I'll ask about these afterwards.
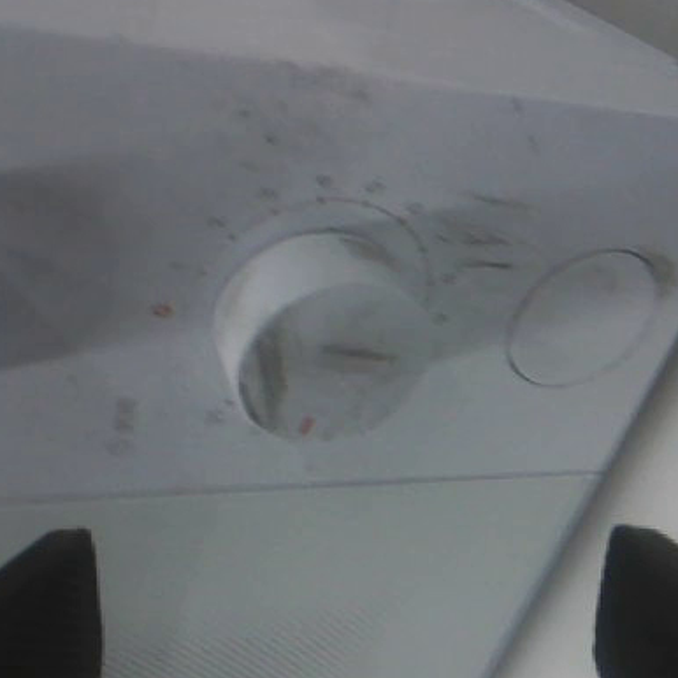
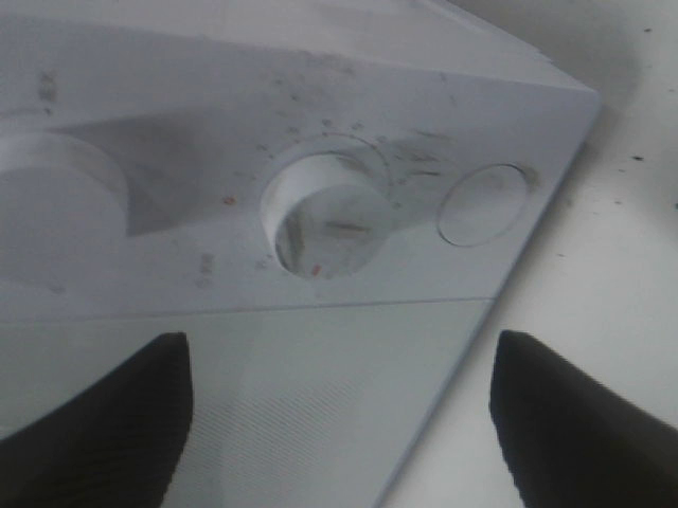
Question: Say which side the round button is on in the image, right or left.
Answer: Right.

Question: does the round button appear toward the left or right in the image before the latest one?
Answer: Right.

